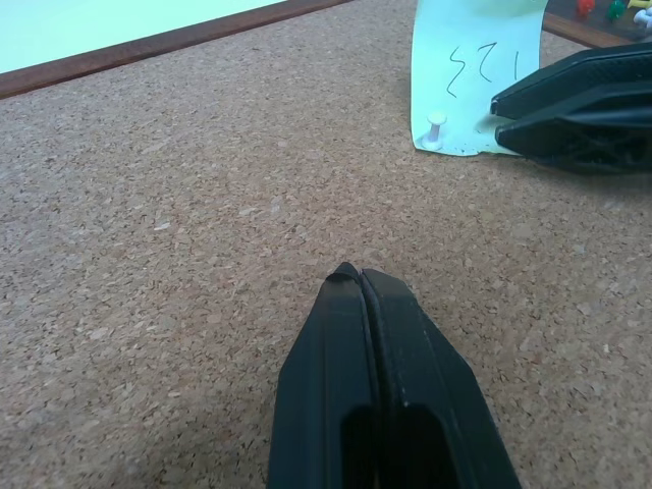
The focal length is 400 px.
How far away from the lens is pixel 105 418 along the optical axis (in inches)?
3.24

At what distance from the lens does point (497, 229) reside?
0.12 metres

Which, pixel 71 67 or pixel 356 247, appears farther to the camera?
pixel 71 67

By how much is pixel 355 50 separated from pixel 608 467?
18.9 cm

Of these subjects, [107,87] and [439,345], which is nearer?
[439,345]

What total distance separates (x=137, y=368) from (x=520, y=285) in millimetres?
99

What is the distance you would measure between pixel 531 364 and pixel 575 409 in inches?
0.48

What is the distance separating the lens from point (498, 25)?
0.491 ft

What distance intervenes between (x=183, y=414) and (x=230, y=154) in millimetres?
89

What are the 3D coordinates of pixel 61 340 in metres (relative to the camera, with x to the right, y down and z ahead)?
(-0.063, 0.022, 0.093)

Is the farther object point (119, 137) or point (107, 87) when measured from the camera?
point (107, 87)

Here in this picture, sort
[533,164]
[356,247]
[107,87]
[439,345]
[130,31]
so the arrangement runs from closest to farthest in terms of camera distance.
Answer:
[439,345]
[356,247]
[533,164]
[107,87]
[130,31]

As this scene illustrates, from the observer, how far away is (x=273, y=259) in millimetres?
110

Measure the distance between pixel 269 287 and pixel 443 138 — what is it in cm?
9.0

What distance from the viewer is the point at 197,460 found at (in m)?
0.08

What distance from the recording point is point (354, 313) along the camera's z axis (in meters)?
0.07

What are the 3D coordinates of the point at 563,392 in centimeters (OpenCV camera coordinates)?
(5.4, 3.3, 8.9)

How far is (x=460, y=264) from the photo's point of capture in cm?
11.1

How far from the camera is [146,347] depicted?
0.09 meters

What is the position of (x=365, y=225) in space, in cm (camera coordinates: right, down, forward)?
(1.2, -0.7, 12.0)

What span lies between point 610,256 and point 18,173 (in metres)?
0.19

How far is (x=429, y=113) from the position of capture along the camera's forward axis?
0.15m

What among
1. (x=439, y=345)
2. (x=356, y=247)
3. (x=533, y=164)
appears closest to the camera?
(x=439, y=345)
